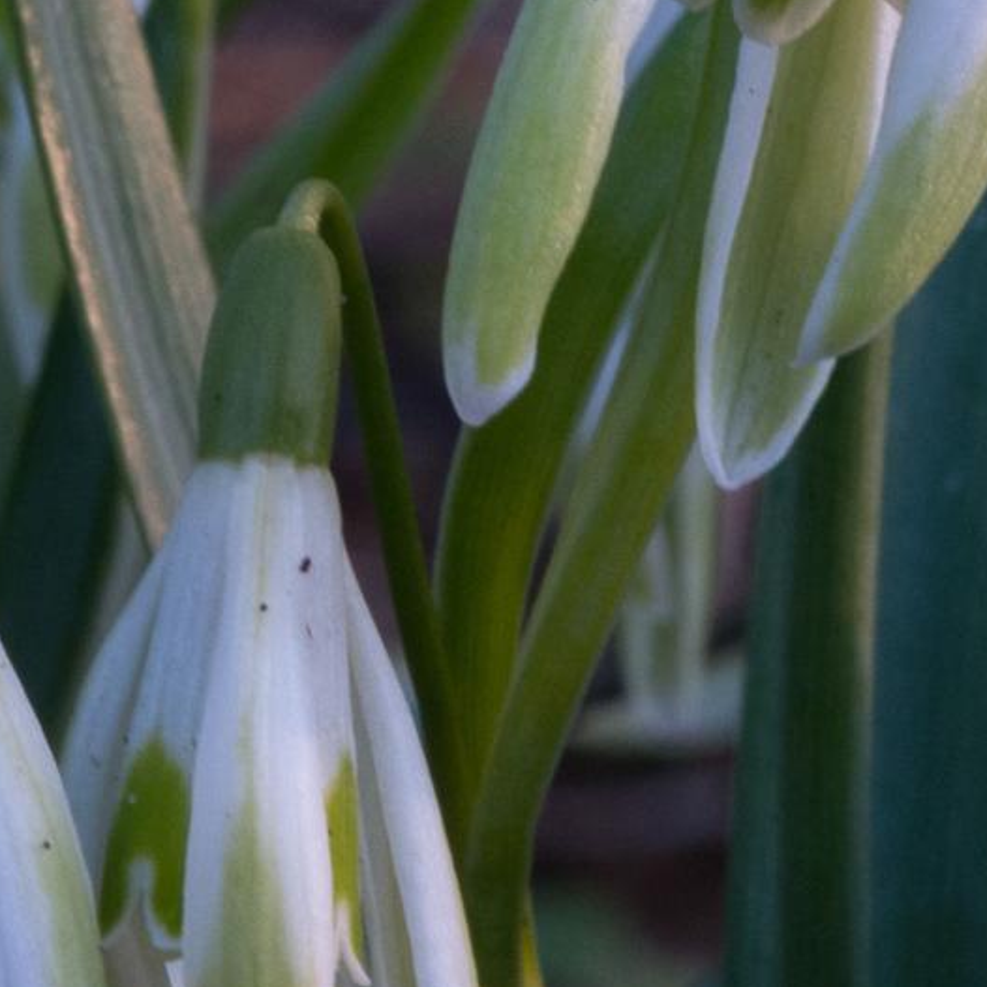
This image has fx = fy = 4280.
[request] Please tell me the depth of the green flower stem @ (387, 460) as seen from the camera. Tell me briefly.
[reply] The range from the camera to the green flower stem @ (387, 460) is 5.0 inches.
